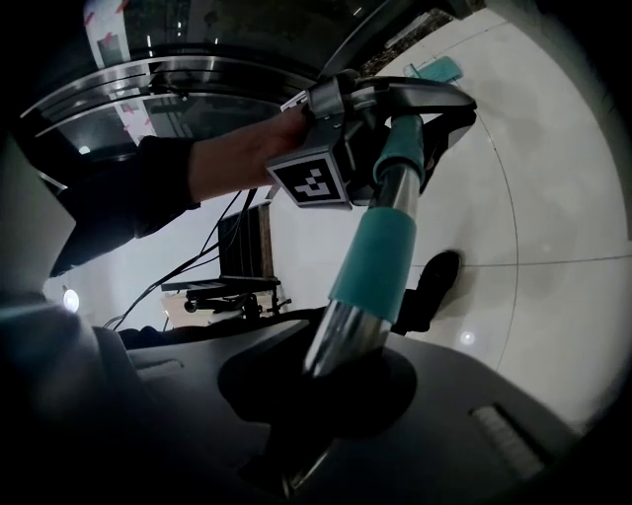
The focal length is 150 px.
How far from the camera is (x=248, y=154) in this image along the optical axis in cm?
13.2

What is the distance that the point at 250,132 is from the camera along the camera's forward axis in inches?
4.95

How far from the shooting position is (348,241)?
84.3 centimetres

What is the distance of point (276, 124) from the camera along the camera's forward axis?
0.403 ft

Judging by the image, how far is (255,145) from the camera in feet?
0.424

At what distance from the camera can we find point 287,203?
151.6 centimetres

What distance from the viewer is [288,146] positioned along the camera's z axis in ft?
0.419

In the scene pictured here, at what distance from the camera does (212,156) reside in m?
0.127
